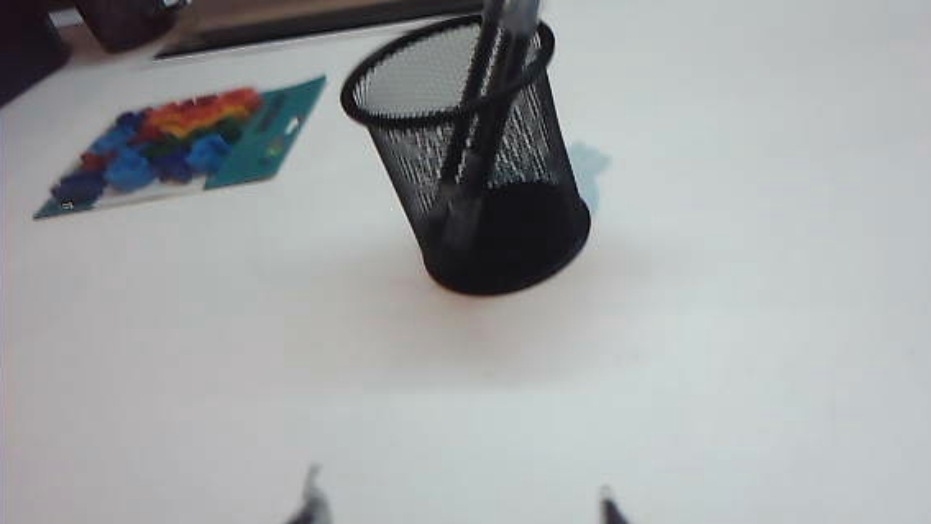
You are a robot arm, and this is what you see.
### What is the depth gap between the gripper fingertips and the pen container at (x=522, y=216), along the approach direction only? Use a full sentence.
Moving straight along its axis, the tool tip reaches the level of the pen container at (x=522, y=216) after 21.3 cm.

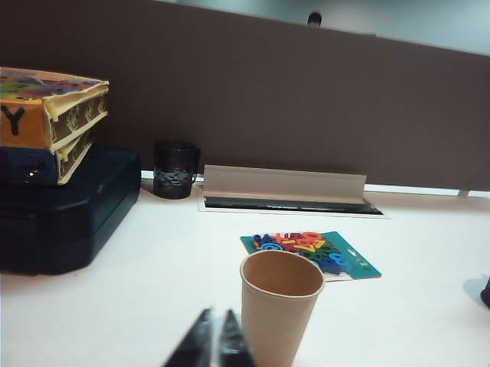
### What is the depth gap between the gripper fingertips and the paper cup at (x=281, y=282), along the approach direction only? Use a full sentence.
Moving straight along its axis, the tool tip reaches the level of the paper cup at (x=281, y=282) after 19.5 cm.

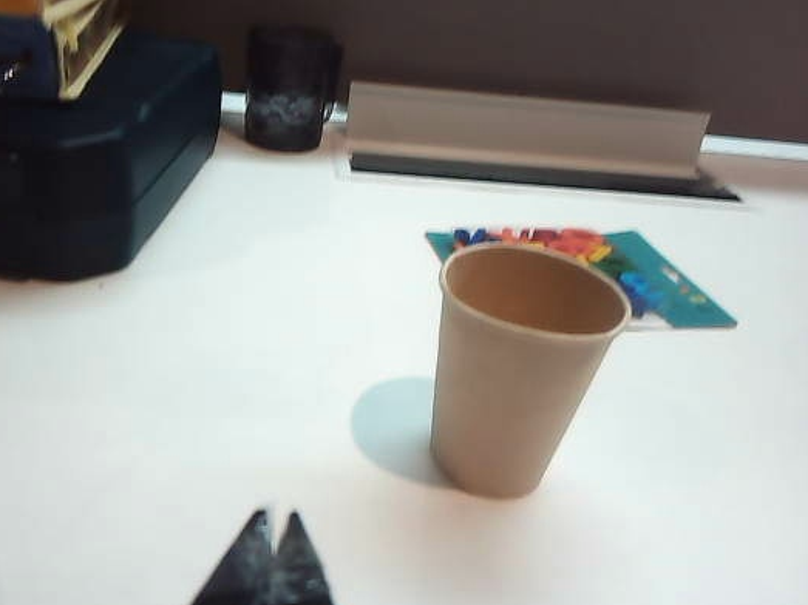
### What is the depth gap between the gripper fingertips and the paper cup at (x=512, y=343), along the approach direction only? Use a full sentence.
Moving straight along its axis, the tool tip reaches the level of the paper cup at (x=512, y=343) after 14.9 cm.

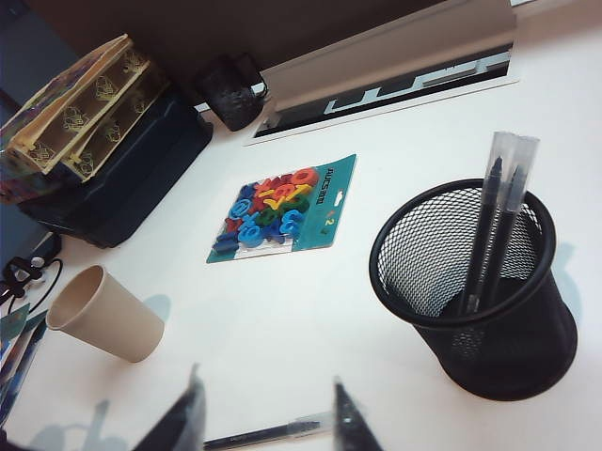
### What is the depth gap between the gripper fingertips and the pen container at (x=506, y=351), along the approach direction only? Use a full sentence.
Moving straight along its axis, the tool tip reaches the level of the pen container at (x=506, y=351) after 9.3 cm.

